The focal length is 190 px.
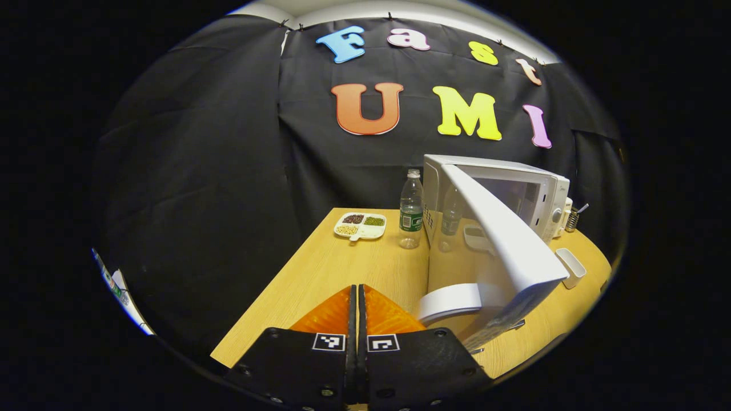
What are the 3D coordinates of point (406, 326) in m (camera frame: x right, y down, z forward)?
(0.023, 0.072, 0.078)

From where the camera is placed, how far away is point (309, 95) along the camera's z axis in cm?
61.6

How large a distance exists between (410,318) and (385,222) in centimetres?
47.9

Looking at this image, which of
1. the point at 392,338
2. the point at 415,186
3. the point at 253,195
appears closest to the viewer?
the point at 392,338

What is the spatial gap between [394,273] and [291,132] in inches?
27.88

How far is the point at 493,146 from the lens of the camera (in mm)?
636

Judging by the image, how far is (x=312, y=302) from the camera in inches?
10.90

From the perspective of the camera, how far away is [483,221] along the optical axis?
116 mm

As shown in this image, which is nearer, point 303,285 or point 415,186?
point 303,285

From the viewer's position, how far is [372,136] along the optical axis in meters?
0.67

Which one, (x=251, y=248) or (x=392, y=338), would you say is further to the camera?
(x=251, y=248)

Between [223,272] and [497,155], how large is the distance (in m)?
1.27

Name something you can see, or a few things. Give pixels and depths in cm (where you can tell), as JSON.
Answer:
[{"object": "water bottle", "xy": [411, 217]}, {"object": "open door", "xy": [502, 245], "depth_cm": 8.4}]

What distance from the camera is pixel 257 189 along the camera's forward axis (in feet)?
1.96

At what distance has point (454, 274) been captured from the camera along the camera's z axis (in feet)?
0.55

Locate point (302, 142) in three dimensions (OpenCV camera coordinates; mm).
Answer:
(-257, -313, 679)

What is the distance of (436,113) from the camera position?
2.055 ft

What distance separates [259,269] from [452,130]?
1047 millimetres
